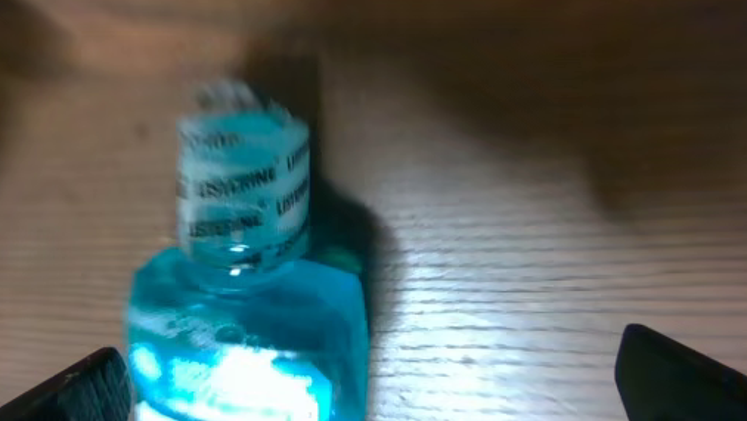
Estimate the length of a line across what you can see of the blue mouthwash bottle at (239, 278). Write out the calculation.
Physical size ≈ 5.5 cm
Edge pixels: (135, 278), (357, 278)
Size in the image = 357 − 135 = 222 px
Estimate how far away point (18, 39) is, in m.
0.146
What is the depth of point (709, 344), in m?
0.123
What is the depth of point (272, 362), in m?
0.107
